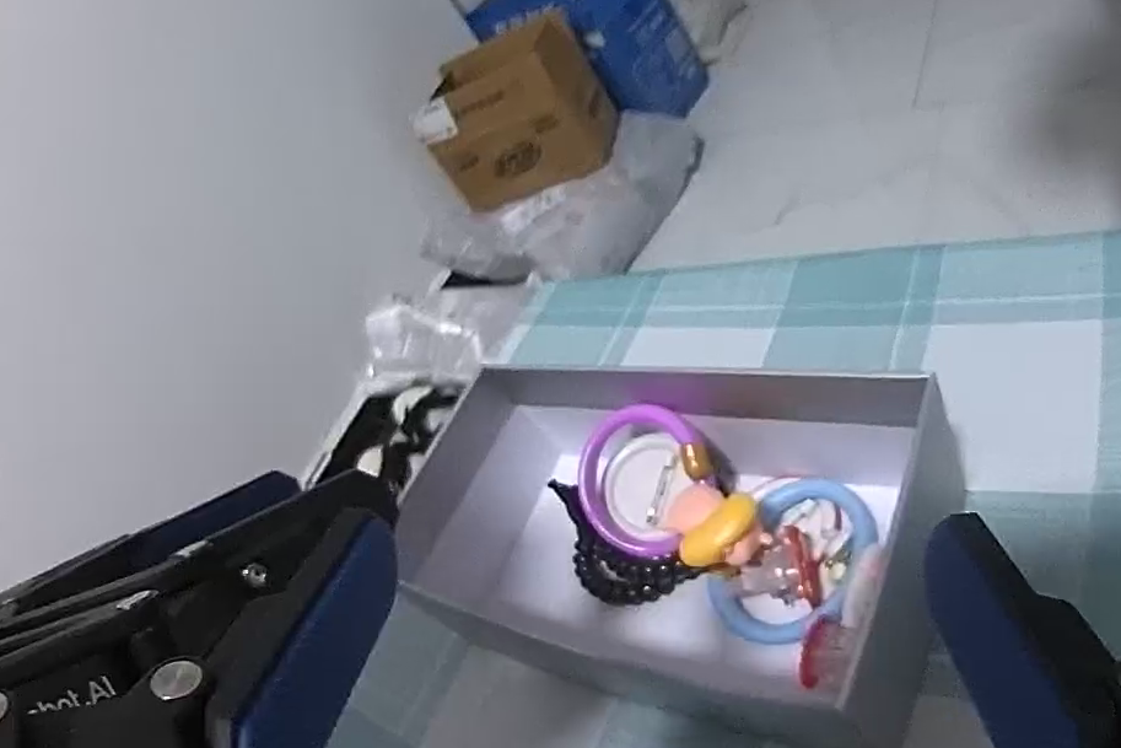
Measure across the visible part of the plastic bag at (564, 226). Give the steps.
True span ≈ 42.4 cm
Edges: (476, 276), (697, 151)
Span in the image = sqrt((697 - 476)^2 + (276 - 151)^2) = 254 px
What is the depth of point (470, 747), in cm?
24.1
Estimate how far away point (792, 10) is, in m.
1.603
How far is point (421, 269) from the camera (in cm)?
124.8
